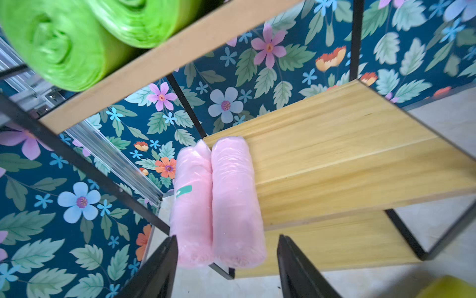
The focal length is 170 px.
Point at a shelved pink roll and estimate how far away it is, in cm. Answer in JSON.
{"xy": [238, 232], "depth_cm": 13.3}
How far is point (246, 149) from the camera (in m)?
0.218
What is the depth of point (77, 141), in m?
0.416
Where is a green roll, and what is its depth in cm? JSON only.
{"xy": [58, 37], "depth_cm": 8.0}
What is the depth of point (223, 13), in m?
0.067
